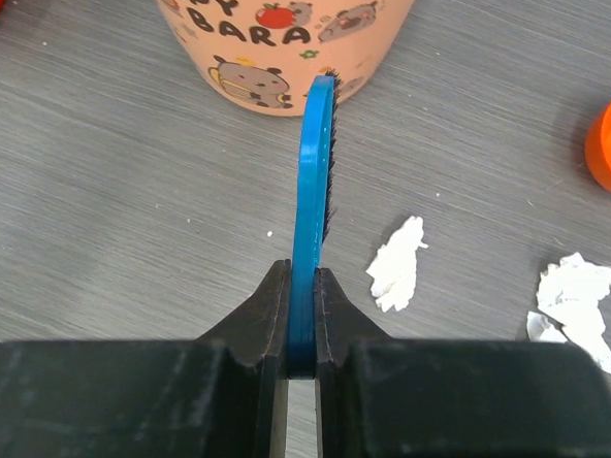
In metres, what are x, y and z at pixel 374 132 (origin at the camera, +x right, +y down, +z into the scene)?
(0.070, -0.098, 0.409)

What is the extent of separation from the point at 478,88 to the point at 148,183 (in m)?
0.351

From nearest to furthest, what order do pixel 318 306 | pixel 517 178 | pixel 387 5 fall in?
pixel 318 306 < pixel 387 5 < pixel 517 178

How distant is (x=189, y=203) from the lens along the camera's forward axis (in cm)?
39.8

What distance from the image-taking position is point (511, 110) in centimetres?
41.4

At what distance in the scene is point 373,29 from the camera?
0.271 meters

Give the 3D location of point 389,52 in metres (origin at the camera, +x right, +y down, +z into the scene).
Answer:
(0.088, -0.185, 0.419)

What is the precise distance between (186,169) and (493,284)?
32.4cm

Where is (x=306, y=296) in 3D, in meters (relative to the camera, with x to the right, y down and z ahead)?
(0.000, 0.021, 0.124)

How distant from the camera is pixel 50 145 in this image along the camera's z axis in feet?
1.318

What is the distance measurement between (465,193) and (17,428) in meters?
0.419

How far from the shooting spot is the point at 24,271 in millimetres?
387

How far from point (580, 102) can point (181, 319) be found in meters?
0.464

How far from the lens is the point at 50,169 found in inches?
15.70

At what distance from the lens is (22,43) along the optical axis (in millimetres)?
413

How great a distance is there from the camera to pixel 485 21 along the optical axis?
1.396 ft

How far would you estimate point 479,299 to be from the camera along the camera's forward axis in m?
0.392

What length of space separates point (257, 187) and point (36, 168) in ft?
0.720

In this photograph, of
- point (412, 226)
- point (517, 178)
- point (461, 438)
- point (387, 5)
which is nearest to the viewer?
point (461, 438)

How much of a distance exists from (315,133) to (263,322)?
0.255 ft

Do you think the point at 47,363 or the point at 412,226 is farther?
the point at 412,226

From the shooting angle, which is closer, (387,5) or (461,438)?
(461,438)

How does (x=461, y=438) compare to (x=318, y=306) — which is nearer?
(x=461, y=438)
